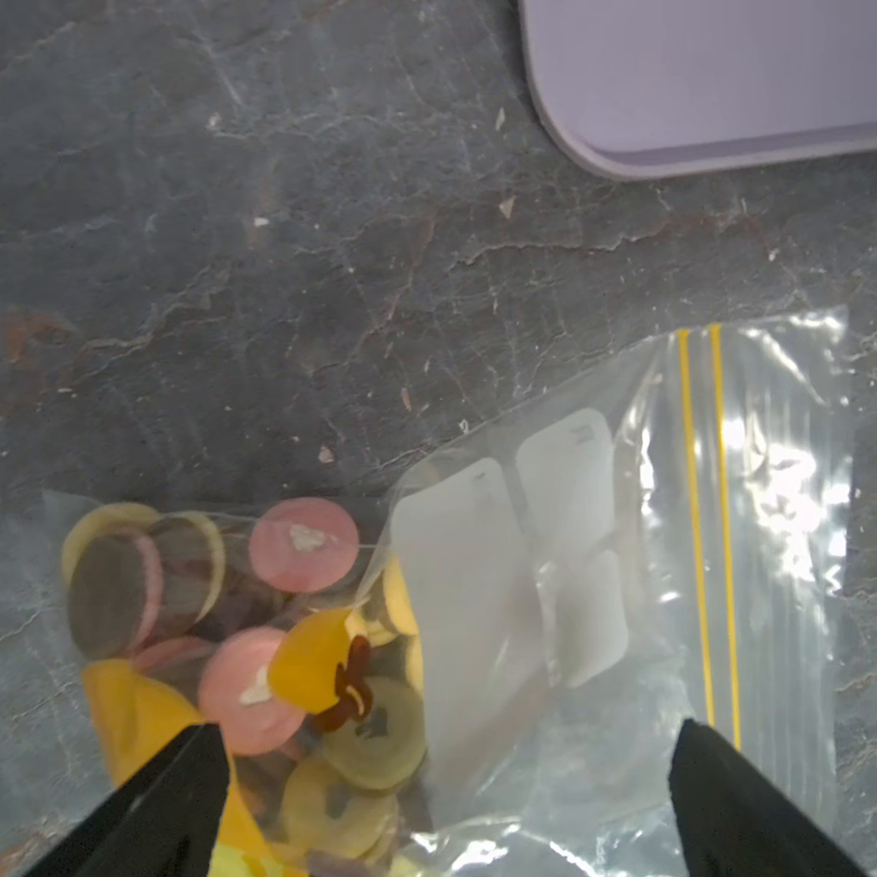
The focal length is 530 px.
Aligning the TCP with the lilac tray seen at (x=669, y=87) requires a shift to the right.
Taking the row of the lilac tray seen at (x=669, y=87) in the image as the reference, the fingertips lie below it.
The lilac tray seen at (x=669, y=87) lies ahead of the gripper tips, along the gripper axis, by 13.8cm.
